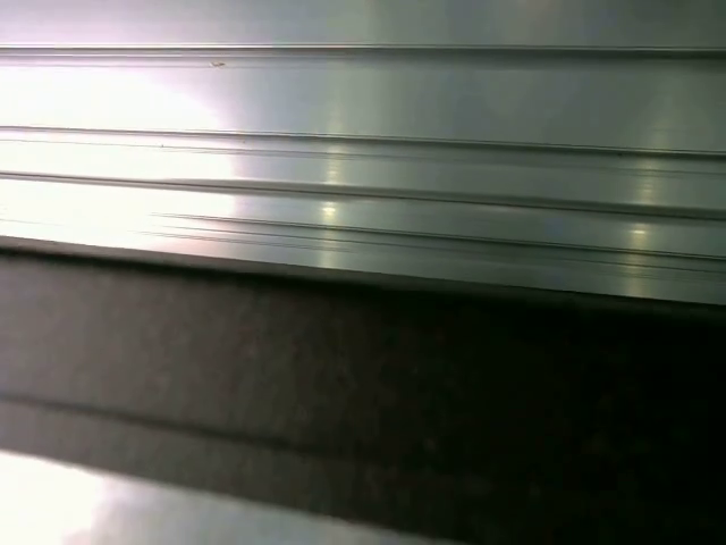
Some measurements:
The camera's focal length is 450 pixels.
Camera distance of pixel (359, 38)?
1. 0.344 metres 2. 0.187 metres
2. 0.187 metres
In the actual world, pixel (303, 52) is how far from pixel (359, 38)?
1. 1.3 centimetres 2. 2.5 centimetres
2. 2.5 centimetres
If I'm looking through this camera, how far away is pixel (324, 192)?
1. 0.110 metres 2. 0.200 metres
2. 0.200 metres
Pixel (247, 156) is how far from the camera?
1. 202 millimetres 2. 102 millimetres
1. 202 millimetres
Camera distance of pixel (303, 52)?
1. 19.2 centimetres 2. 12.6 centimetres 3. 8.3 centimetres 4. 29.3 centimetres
1. 19.2 centimetres
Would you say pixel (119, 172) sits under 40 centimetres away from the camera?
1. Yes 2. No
1. Yes
